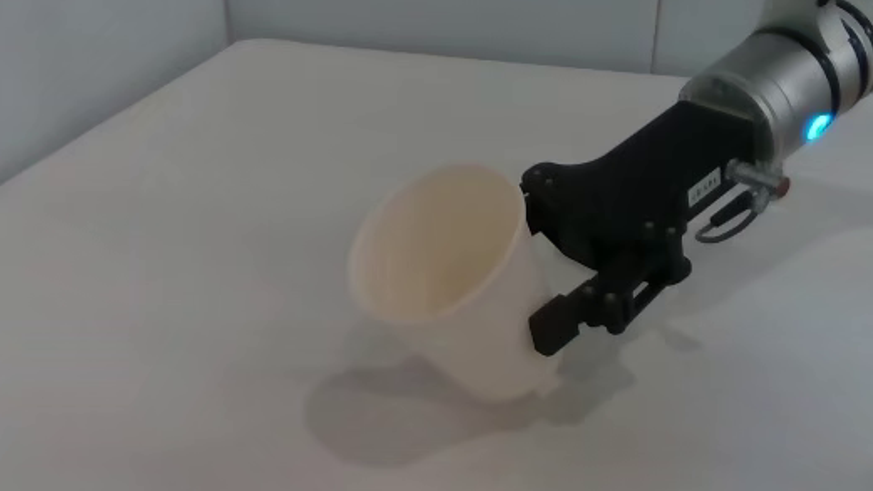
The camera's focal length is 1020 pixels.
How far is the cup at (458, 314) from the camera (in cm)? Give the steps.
Real span: about 9.7 cm
Edges: (416, 180), (486, 399)
Span in the image = sqrt((486 - 416)^2 + (399 - 180)^2) = 230 px
Distance = focal length * real span / span in the image = 1020 * 9.7 / 230 = 43.0 cm
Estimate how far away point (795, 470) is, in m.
0.414
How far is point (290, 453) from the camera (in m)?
0.411
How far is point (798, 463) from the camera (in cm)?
41.8
